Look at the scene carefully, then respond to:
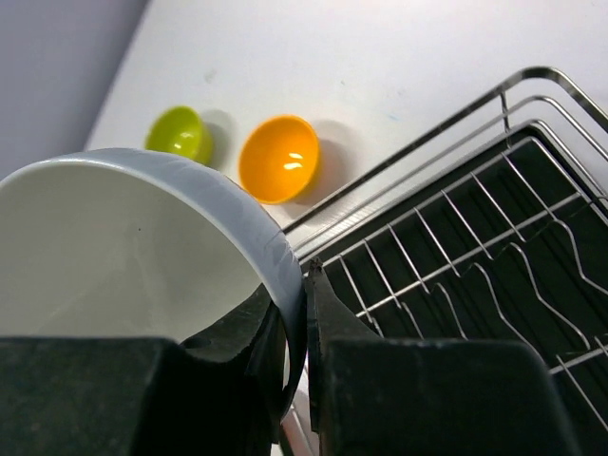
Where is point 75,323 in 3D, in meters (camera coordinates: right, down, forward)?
(-0.101, 0.042, 0.158)

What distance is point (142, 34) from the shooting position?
730 millimetres

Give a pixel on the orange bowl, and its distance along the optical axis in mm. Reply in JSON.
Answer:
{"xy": [278, 157], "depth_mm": 484}

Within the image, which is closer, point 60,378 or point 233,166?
point 60,378

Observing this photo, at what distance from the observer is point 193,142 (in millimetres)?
579

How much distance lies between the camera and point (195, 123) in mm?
566

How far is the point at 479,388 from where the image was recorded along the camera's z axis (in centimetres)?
3.0

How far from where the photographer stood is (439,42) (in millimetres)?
446

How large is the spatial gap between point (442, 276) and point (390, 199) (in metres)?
0.120

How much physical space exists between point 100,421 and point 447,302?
34.0 cm

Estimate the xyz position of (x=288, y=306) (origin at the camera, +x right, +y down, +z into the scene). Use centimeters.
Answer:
(-0.7, 2.2, 10.4)

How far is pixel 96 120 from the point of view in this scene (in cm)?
76.9

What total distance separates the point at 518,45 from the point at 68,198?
1.493ft

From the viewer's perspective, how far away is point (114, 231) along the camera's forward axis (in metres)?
0.151

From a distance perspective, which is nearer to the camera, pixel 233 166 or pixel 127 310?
pixel 127 310

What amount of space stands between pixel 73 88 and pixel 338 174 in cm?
59.2

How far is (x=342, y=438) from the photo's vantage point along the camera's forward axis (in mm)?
28
